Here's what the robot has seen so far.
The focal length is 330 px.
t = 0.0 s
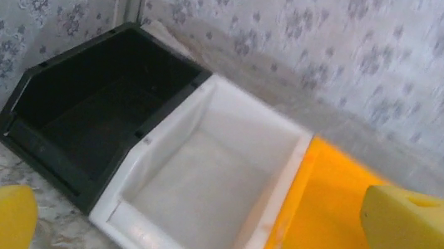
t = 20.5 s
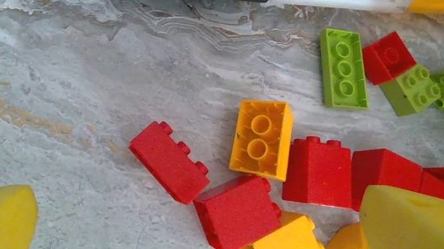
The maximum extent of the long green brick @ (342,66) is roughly 2.5 inches.
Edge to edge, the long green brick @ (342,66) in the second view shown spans 1.4 inches.
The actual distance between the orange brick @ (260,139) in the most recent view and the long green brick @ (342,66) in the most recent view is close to 4.1 inches.
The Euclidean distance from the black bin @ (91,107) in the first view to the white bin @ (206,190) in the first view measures 6.3 inches.
